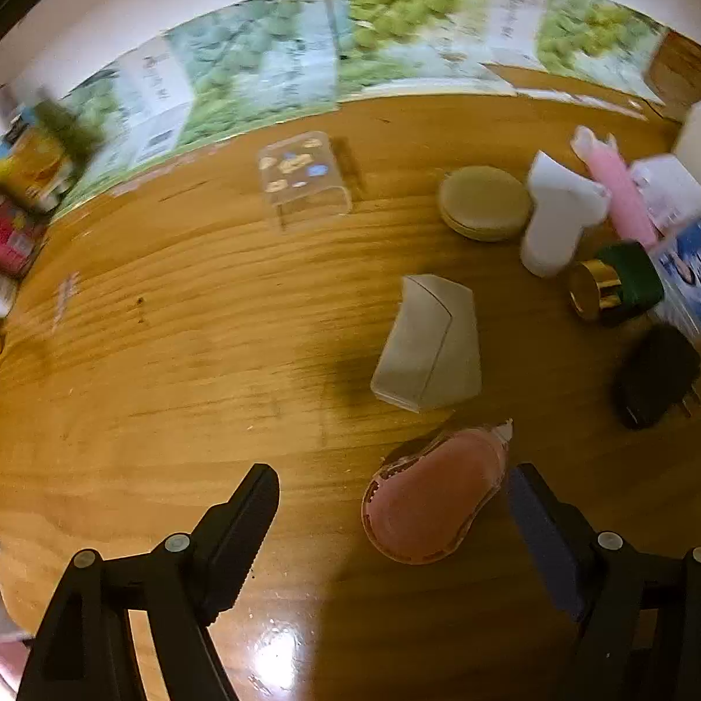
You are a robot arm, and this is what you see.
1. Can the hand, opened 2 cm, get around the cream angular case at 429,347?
No
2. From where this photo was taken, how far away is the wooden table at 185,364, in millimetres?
About 182 mm from the camera.
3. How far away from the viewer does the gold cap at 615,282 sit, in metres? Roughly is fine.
About 0.14 m.
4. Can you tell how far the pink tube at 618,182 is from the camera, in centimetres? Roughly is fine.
Estimated at 17 cm.
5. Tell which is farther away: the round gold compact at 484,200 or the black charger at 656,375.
The round gold compact is farther.
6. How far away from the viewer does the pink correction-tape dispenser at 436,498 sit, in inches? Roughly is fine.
I'd estimate 6 in.
